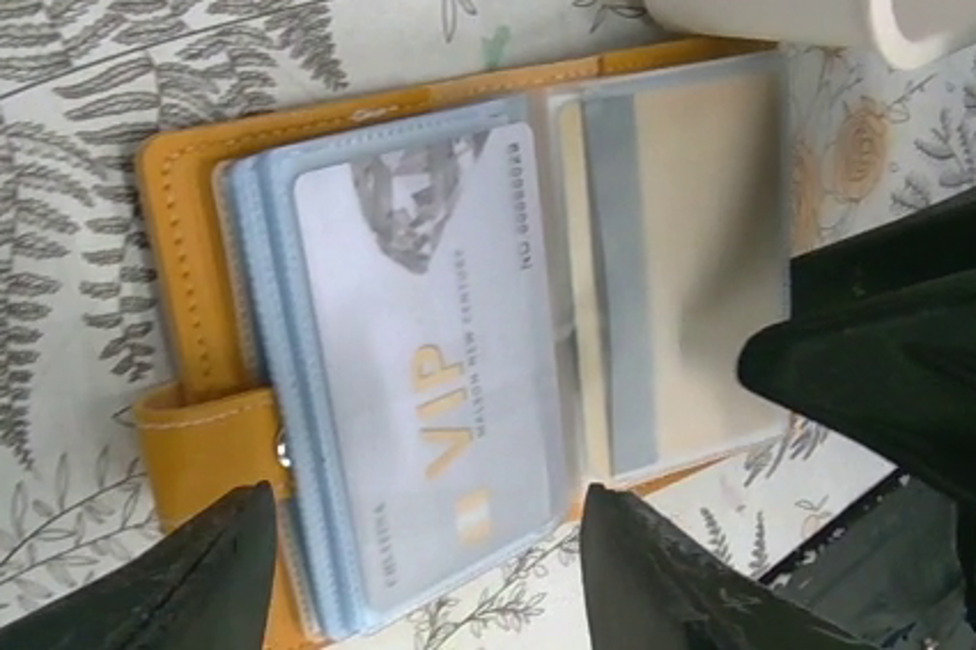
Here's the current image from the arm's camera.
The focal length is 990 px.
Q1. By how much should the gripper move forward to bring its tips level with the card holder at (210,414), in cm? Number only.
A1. 2.0

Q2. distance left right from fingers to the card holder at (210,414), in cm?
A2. left: 3.7

